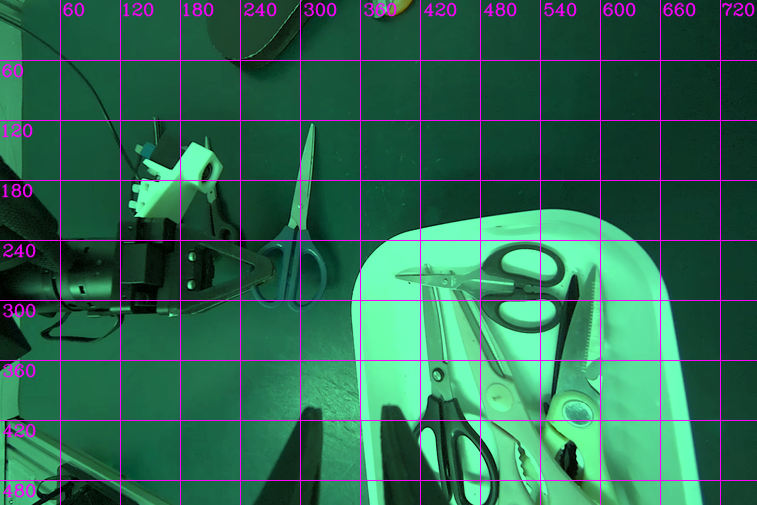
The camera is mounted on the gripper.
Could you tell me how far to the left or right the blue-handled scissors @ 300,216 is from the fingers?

Should be 0.039m left.

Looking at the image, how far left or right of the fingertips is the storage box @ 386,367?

For the storage box @ 386,367: 0.038m right.

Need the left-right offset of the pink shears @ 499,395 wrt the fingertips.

Around 0.109m right.

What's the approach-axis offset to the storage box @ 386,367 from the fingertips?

Estimated 0.114m.

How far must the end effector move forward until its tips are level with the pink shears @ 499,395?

Looks like 0.082m.

